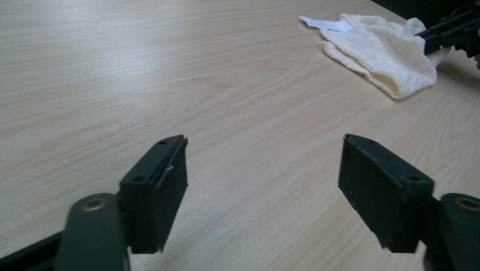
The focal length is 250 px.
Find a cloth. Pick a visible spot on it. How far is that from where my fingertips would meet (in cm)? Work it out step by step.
Where the fingertips would meet: pixel (261, 151), depth: about 11.4 cm
Cloth: pixel (377, 49), depth: about 34.0 cm
Ahead = object depth - fingertip depth = 34.0 - 11.4 = 22.6 cm
Right of the fingertips: about 18.2 cm
Down from the fingertips: about -12.8 cm
Total distance = sqrt(ahead^2 + right^2 + down^2) = sqrt(22.6^2 + 18.2^2 + (-12.8)^2) = 31.7 cm
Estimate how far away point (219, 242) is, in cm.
14.0
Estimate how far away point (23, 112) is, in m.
0.161
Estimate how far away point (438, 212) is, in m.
0.064
